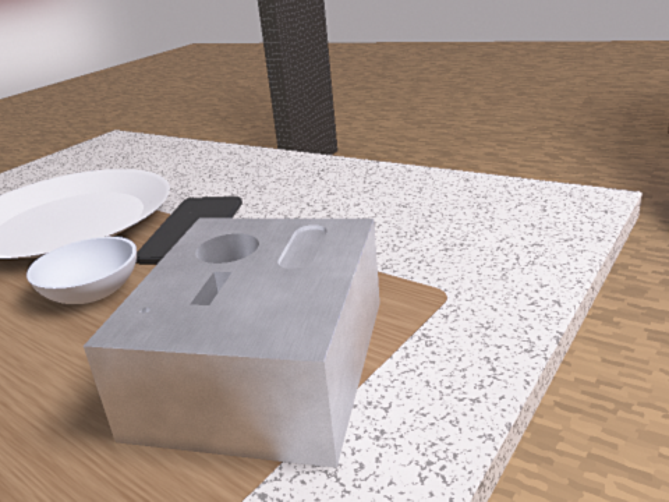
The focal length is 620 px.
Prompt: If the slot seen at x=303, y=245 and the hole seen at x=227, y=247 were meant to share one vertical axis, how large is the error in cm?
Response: 5

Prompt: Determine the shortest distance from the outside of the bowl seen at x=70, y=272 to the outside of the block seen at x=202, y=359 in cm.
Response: 7

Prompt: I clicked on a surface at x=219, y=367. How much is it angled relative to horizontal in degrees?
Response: 90

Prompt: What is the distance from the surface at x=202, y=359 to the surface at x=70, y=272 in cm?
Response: 29

